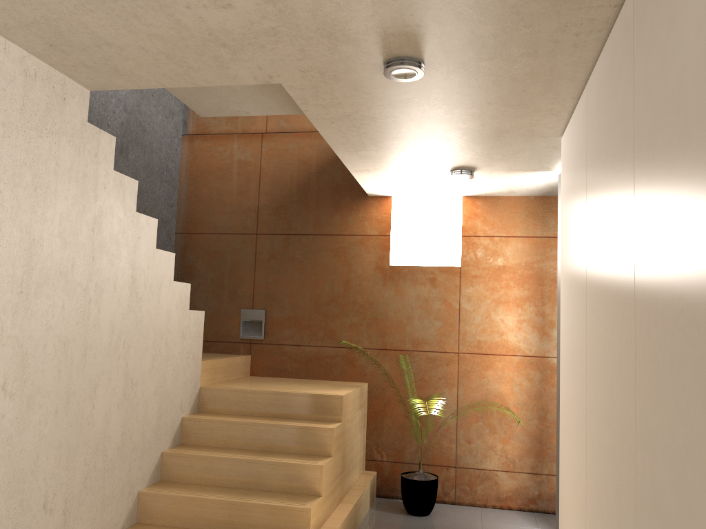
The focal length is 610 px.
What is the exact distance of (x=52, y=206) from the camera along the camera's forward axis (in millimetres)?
2816

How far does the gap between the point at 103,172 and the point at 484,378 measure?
3.28 meters

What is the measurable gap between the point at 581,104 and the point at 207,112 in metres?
2.51

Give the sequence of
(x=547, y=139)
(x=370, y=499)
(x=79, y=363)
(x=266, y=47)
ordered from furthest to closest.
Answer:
(x=370, y=499)
(x=547, y=139)
(x=79, y=363)
(x=266, y=47)

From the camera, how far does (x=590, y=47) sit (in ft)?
7.83

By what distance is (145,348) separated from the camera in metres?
3.64

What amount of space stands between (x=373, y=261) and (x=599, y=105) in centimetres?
301

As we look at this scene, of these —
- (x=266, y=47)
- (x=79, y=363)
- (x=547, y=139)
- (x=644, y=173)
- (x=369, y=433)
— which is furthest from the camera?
(x=369, y=433)

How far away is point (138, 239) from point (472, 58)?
83.8 inches

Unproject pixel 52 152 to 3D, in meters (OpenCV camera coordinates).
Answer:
(-1.38, -0.51, 2.81)

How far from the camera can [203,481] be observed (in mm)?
3783

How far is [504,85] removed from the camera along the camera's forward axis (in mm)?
2791

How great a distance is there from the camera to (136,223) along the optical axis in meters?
3.51

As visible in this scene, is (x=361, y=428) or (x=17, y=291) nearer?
(x=17, y=291)

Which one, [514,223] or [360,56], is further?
[514,223]

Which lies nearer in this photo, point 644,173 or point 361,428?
point 644,173

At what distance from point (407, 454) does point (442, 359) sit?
2.75 feet

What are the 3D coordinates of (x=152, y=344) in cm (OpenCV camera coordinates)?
(-122, 49, 372)

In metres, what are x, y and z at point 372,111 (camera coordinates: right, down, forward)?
(0.10, -0.80, 3.20)

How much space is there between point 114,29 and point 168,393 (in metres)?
2.34

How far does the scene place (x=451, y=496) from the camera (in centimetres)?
492

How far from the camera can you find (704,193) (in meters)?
1.29

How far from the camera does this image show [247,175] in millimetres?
5551
